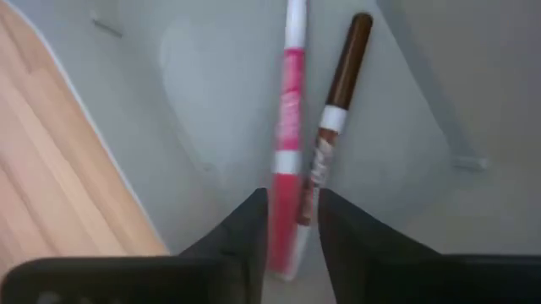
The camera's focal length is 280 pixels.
Determine the axial distance between the fingertips and the brown marker at column 334, row 111.
A) 3.6 centimeters
B) 6.4 centimeters
Answer:
A)
Aligning with the brown marker at column 334, row 111. Lateral correction? Vertical correction?
A) left: 2.1 centimeters / down: 2.8 centimeters
B) right: 2.1 centimeters / down: 2.8 centimeters
C) right: 2.1 centimeters / up: 2.8 centimeters
D) left: 2.1 centimeters / up: 2.8 centimeters
Answer:
C)
wrist cam: the pink marker at column 286, row 170 above or below the jaws' center line, how far
Answer:
up: 0.3 centimeters
